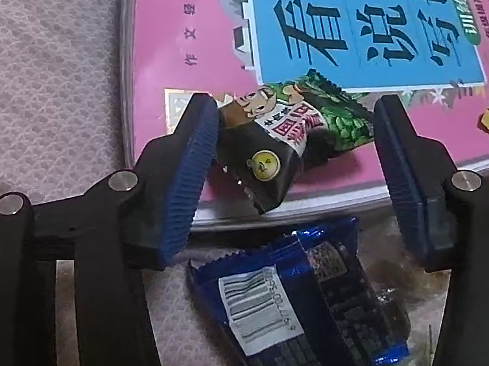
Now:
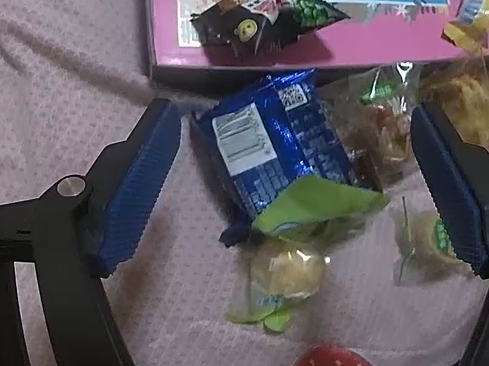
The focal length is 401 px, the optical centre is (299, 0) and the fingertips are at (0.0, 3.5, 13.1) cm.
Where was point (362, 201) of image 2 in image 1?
out of view
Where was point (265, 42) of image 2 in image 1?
[289, 181]
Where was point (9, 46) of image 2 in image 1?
out of view
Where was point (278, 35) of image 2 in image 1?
[303, 161]
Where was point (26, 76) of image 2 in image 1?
out of view
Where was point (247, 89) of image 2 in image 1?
[265, 247]
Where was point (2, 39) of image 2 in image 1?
out of view
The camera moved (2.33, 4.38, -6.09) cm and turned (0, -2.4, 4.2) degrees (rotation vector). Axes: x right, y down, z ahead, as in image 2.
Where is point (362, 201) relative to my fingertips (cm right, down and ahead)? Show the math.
Same point in image 1: out of view, so can't triangulate
Depth ≈ 15.1 cm
Right of the camera ≈ 2.6 cm
Down from the camera ≈ 8.4 cm
Offset = (right, down, depth) - fingertips = (2.6, 8.4, 15.1) - (0.0, 3.5, 13.1) = (2.6, 4.9, 2.0) cm
Would closing now pinch that exact spot? no
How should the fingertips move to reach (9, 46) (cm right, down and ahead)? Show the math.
Same point in image 1: out of view, so can't triangulate
Depth ≈ 15.6 cm
Right of the camera ≈ -14.0 cm
Down from the camera ≈ 2.2 cm
Offset = (right, down, depth) - fingertips = (-14.0, 2.2, 15.6) - (0.0, 3.5, 13.1) = (-14.0, -1.3, 2.5) cm
Would closing now pinch that exact spot? no
